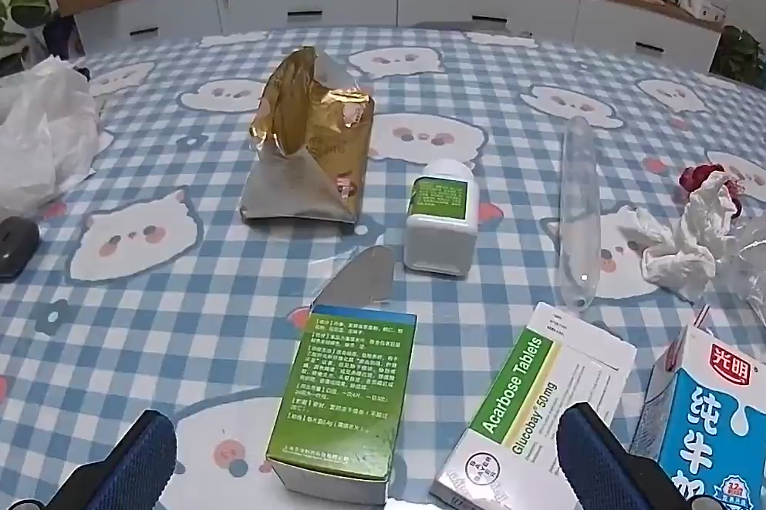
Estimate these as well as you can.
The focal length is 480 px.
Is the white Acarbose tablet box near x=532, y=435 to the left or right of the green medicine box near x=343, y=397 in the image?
right
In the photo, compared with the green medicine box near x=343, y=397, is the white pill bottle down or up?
up
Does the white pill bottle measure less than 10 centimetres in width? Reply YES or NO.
YES
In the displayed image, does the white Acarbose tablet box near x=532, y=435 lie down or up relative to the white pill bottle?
down
